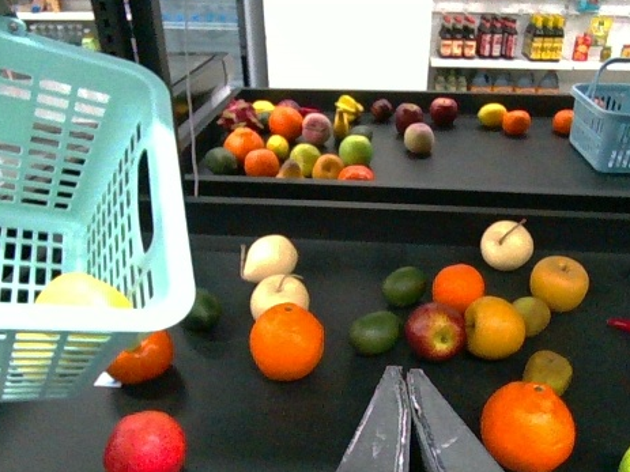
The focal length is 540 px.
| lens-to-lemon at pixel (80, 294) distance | 17.4 in |
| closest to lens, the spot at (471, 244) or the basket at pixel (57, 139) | the basket at pixel (57, 139) |
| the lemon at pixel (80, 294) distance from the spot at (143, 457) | 8.1 in |
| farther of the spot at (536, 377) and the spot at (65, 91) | the spot at (536, 377) |
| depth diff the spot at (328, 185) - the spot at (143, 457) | 24.0 in |
